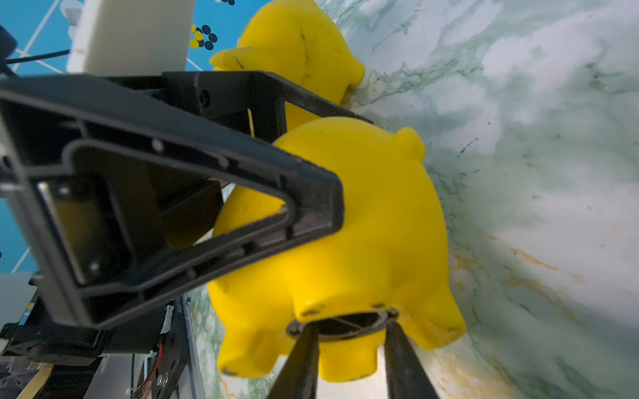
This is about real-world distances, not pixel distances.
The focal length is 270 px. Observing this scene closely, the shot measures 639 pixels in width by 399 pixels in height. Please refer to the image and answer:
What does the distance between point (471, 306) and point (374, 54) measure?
21.9cm

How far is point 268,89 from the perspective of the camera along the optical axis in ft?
0.516

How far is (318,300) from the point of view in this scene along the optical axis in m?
0.078

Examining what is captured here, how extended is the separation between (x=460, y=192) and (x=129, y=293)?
0.489 feet

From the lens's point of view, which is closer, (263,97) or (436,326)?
(436,326)

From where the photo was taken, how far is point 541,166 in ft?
0.386

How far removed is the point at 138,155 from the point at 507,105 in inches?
6.60

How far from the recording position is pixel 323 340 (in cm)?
10.4

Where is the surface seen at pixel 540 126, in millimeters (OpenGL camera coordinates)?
(109, 34, -123)

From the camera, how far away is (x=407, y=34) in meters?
0.224

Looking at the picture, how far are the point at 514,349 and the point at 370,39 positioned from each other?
265mm

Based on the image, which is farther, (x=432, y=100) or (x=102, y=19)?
(x=432, y=100)

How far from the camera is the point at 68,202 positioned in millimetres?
75

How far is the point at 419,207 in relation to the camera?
9.4cm

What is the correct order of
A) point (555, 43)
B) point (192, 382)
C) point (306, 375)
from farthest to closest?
1. point (192, 382)
2. point (555, 43)
3. point (306, 375)

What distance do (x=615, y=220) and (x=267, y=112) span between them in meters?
0.169

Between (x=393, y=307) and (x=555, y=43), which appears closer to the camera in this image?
(x=393, y=307)

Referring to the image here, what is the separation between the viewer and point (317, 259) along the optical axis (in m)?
0.083

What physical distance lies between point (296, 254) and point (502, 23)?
0.610ft

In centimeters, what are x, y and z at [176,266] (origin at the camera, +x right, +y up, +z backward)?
(-4.3, -1.9, -8.7)

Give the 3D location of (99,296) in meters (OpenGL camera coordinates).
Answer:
(-0.064, -0.026, -0.088)

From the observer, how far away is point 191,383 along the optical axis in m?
0.301

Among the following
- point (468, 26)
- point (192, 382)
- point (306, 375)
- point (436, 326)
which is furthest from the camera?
point (192, 382)
